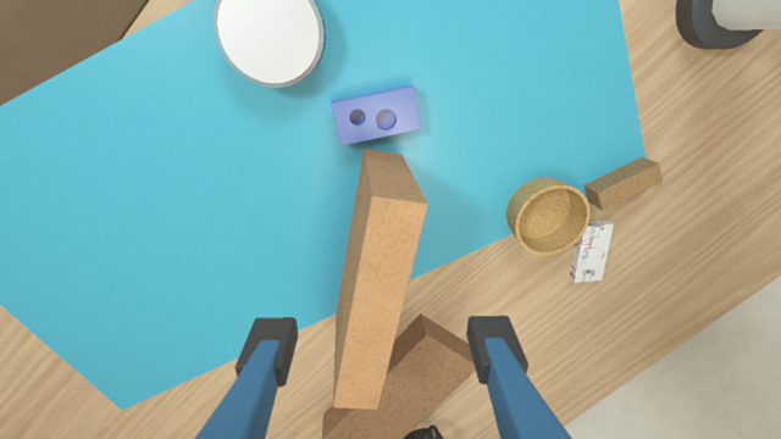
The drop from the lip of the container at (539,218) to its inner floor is 3.0 cm.
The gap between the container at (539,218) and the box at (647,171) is 1.4 cm.
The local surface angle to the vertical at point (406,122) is 90°.
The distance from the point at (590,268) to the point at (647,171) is 12.9 cm.
